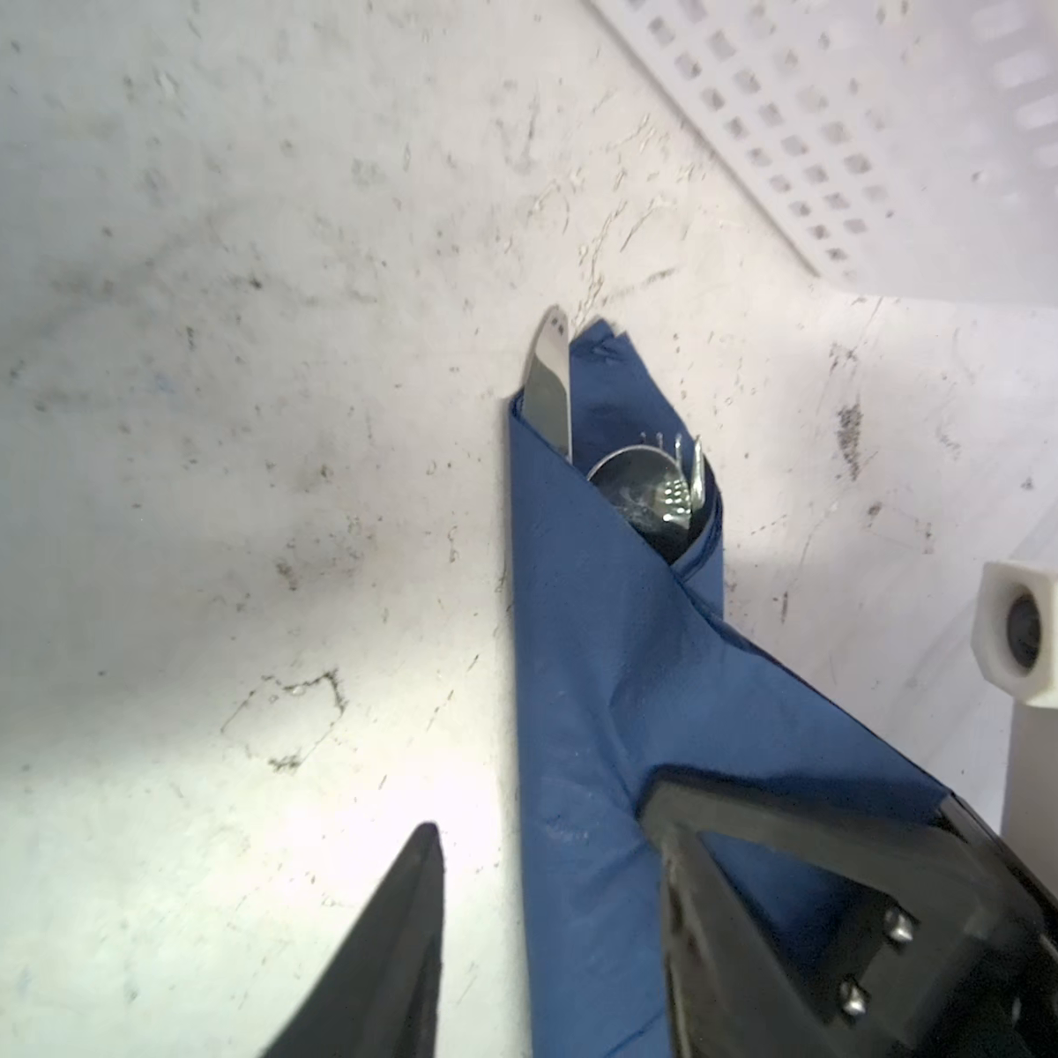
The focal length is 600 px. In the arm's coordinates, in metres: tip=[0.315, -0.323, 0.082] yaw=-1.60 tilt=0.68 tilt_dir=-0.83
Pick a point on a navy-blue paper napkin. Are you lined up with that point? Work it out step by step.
Navy-blue paper napkin: pixel (648, 689)
Spot straight below the gripper: (423, 733)
Gap right in the picture ≈ 0.057 m
Gap up in the picture ≈ 0.007 m
Picture right, in the arm's axes = (cos(yaw), sin(yaw)) = (cos(-1.60), sin(-1.60)) = (-0.029, -1.000)
Picture up, in the arm's axes = (-sin(yaw), cos(yaw)) = (1.000, -0.029)
Move = gap right × picture right + gap up × picture up = 0.057 × (-0.029, -1.000) + 0.007 × (1.000, -0.029) = (0.005, -0.057) m
New position = tip + move = (0.315, -0.323) + (0.005, -0.057) = (0.320, -0.380) m
Distance to move = √(0.005² + (-0.057)²) = 0.057 m
Lined up (within 0.02 m)? 0.057 ≥ 0.02, so no
